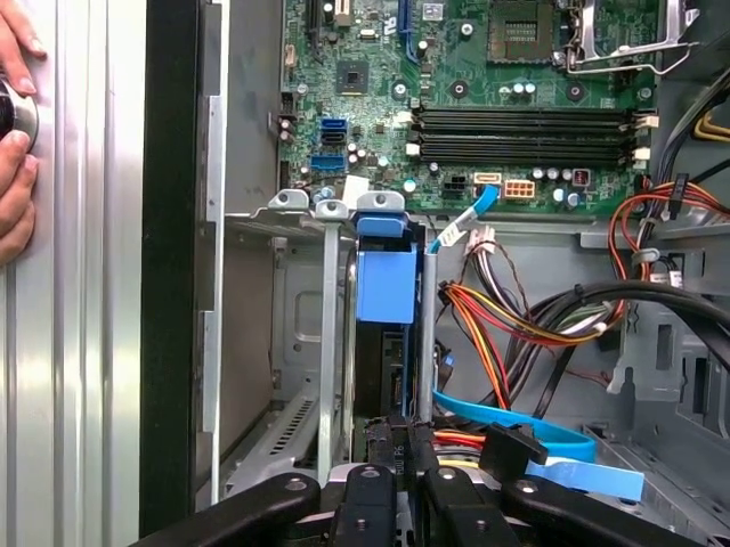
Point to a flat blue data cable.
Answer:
(559, 441)

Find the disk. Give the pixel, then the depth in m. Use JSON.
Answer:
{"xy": [376, 382], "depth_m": 0.174}

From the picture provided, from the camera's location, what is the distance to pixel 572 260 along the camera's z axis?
31.1 cm

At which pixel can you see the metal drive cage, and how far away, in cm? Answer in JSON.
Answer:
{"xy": [329, 343], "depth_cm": 17.4}

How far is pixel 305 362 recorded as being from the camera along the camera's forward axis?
331mm

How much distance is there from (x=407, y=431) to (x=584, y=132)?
24.3 cm

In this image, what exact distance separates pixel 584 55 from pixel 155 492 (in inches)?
13.24

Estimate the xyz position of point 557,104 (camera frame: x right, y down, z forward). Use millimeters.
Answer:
(128, -116, 297)

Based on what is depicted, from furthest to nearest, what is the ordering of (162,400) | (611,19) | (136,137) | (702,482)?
(136,137), (611,19), (702,482), (162,400)

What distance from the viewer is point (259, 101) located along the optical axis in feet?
0.897

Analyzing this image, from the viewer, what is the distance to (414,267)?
0.551 ft

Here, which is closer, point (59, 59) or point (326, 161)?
point (326, 161)

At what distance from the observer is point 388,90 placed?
30.6 centimetres

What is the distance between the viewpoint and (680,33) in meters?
0.266

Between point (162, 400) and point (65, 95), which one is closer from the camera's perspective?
point (162, 400)

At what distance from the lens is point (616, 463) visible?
256mm

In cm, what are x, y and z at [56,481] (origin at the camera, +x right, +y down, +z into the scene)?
(-24.3, 16.0, 35.2)

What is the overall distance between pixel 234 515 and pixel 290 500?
0.040 ft

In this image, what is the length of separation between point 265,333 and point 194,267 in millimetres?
156

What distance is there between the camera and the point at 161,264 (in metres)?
0.157
